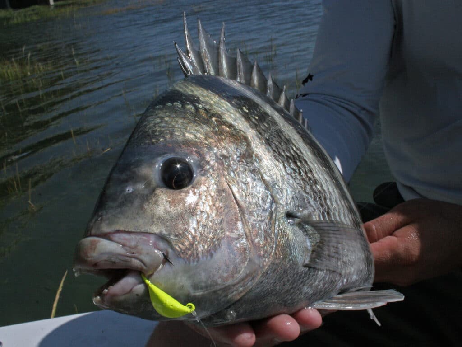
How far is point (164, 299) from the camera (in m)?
0.253
